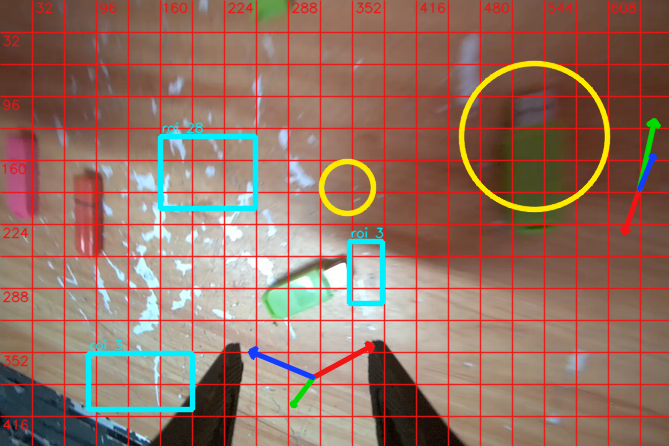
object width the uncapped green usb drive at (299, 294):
0.019 m.
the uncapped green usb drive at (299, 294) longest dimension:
0.055 m.
